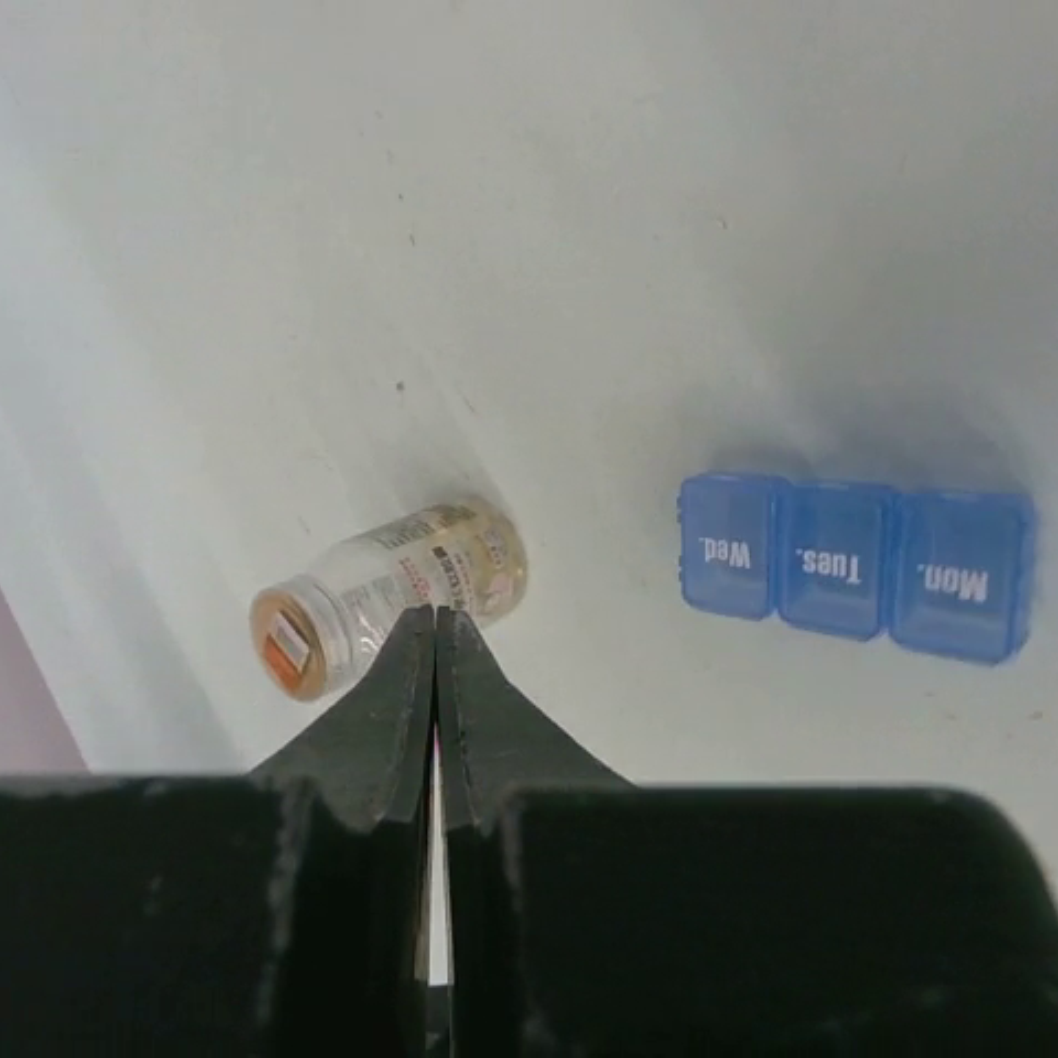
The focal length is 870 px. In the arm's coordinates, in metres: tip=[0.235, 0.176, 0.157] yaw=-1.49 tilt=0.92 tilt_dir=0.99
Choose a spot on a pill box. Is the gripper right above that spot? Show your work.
Pill box: pixel (834, 560)
Where the gripper would land: (774, 476)
Error right in the picture ~ 0.021 m
Error up in the picture ~ -0.017 m
Picture right, in the arm's axes = (cos(yaw), sin(yaw)) = (cos(-1.49), sin(-1.49)) = (0.081, -0.997)
Picture up, in the arm's axes = (-sin(yaw), cos(yaw)) = (0.997, 0.081)
Move = error right * picture right + error up * picture up = 0.021 * (0.081, -0.997) + (-0.017) * (0.997, 0.081) = (-0.015, -0.022) m
New position = tip + move = (0.235, 0.176) + (-0.015, -0.022) = (0.220, 0.154) m
Distance to move = sqrt((-0.015)**2 + (-0.022)**2) = 0.027 m
Lined up (within 0.02 m)? 0.027 >= 0.02, so no
